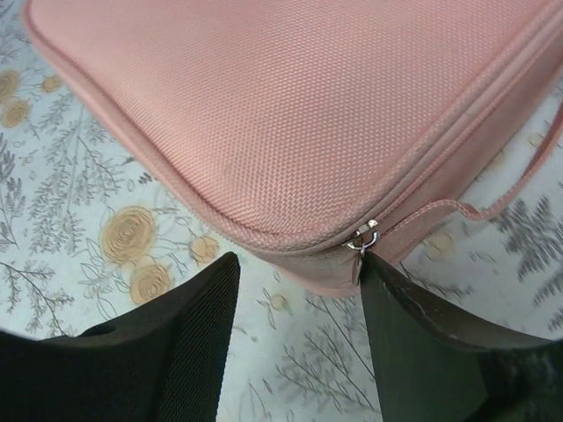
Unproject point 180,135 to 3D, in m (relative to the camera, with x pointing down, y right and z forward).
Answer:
(-0.027, -0.036, 0.137)

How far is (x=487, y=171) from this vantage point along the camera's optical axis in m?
0.204

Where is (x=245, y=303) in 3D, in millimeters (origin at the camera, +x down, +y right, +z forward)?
(52, -20, 213)

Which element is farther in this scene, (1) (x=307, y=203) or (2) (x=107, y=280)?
(2) (x=107, y=280)

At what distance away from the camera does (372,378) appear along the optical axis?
0.595 ft

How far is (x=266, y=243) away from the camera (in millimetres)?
119

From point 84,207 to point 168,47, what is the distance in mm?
161

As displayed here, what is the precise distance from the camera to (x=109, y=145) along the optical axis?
0.286 m

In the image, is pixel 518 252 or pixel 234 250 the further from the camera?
pixel 234 250

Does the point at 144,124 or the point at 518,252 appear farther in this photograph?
the point at 518,252

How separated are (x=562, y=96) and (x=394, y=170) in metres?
0.165

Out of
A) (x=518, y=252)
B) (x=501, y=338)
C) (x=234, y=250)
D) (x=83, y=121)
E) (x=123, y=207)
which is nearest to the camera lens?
(x=501, y=338)

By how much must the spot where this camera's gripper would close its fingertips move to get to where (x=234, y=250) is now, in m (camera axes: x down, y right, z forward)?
(0.003, -0.035, 0.078)

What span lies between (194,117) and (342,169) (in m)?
0.057

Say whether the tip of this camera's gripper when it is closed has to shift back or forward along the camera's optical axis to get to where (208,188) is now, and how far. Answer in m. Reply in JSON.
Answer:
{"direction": "back", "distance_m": 0.021}

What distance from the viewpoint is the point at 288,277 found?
0.693ft

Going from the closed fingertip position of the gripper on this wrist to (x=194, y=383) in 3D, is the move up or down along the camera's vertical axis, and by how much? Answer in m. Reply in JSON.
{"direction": "down", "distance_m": 0.022}

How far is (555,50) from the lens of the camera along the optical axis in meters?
0.141

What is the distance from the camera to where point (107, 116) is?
6.15 inches

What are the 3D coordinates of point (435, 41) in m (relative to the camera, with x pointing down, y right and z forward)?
(-0.057, 0.052, 0.126)

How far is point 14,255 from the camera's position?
0.271 meters

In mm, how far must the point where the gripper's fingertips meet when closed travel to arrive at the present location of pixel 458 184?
78

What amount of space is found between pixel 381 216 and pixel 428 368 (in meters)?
0.058

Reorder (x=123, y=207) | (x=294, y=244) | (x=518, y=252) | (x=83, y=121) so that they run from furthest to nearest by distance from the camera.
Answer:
1. (x=83, y=121)
2. (x=123, y=207)
3. (x=518, y=252)
4. (x=294, y=244)

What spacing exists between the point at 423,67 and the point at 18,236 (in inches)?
11.23

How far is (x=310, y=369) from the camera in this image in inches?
7.51

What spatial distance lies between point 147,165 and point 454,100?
11.1 cm
